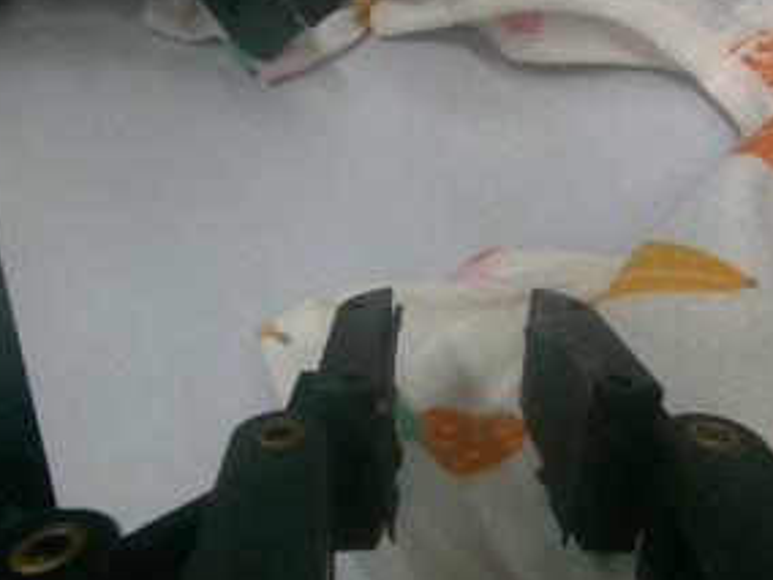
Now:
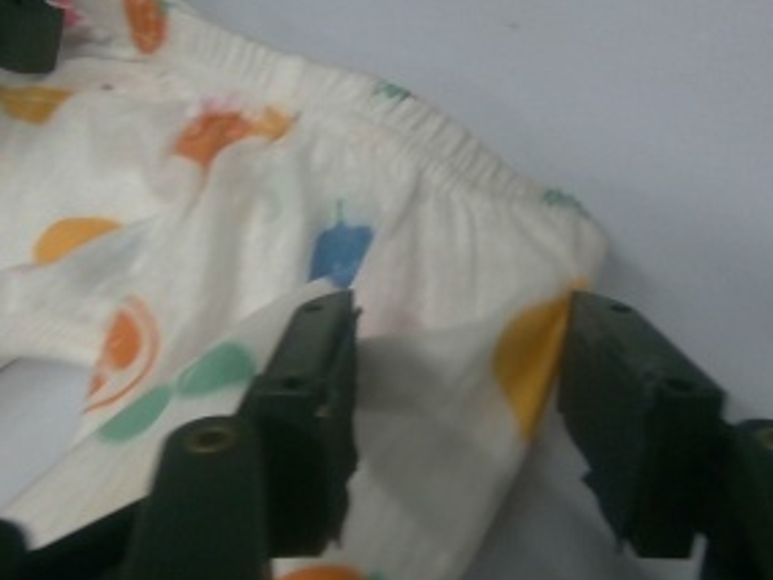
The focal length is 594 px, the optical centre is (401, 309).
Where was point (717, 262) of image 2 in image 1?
out of view
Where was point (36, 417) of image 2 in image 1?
[650, 127]
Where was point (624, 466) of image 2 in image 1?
on the gripper
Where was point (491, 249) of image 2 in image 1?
out of view
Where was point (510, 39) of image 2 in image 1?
out of view
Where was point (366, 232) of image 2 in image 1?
out of view
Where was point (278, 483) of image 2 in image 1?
on the gripper
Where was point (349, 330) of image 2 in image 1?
on the gripper
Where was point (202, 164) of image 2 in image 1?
out of view
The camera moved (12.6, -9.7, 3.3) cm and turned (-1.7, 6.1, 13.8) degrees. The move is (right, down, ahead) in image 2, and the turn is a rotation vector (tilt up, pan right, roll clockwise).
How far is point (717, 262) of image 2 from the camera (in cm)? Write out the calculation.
Same point in image 1: out of view, so can't triangulate
Estimated depth: about 13.0 cm
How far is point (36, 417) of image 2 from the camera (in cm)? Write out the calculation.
Same point in image 1: (650, 127)
Lens distortion: small
With the camera's turn undone = (650, 127) rotated by (1.7, -6.1, -13.8) degrees = (531, 69)
Parallax in x = 531 - 36 = 495 px
Pixels from centre = 531 - 401 = 130 px
Depth = (focal length * move right - pixels from centre * move ahead) / parallax = (594 * 12.6 - 130 * 3.3) / 495 = (7484.4 - 429) / 495 = 7055.4 / 495 = 14.3 cm
